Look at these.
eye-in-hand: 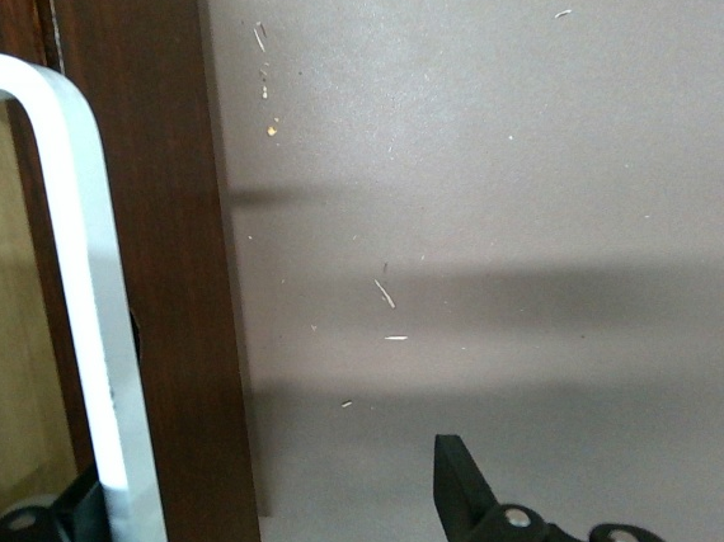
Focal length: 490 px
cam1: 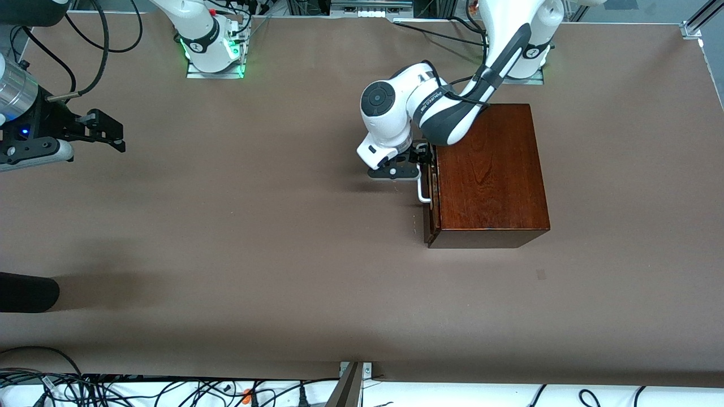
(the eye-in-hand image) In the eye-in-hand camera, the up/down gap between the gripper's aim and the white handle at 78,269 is 6.5 cm up.
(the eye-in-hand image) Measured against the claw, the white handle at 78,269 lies left.
